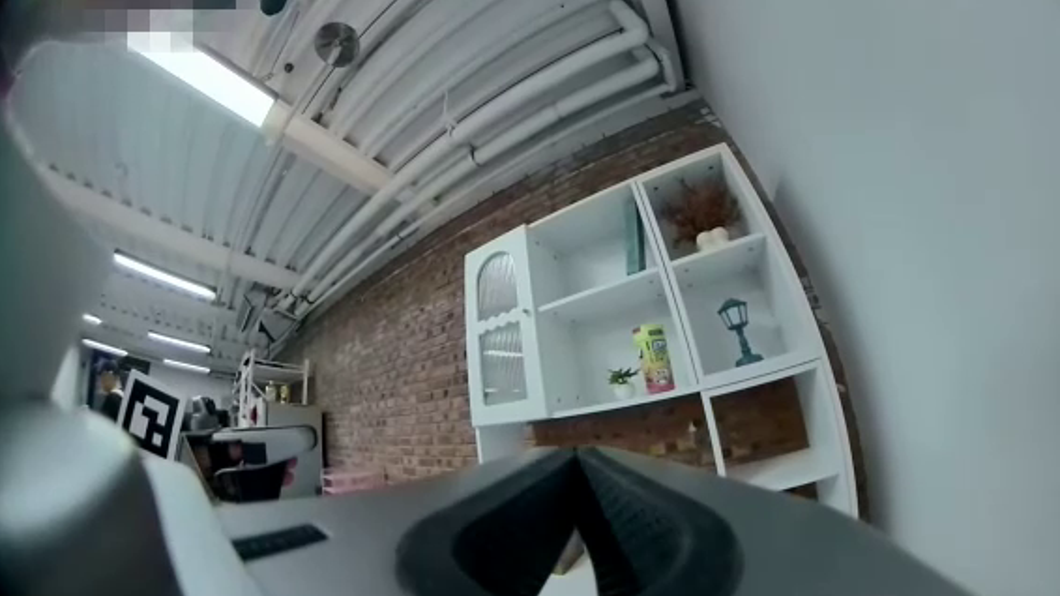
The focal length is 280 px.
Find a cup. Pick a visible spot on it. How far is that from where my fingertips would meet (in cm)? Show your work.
Where the fingertips would meet: pixel (554, 438), depth ≈ 10.7 cm
Cup: pixel (650, 358), depth ≈ 68.2 cm
Forward = object depth - fingertip depth = 68.2 - 10.7 = 57.5 cm
Right of the fingertips ≈ 20.3 cm
Down from the fingertips ≈ 8.1 cm
Total distance = √(forward² + right² + down²) = √(57.5² + 20.3² + 8.1²) = 61.5 cm
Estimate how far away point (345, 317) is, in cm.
225.5
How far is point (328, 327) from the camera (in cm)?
243.0
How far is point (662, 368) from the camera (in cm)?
66.9
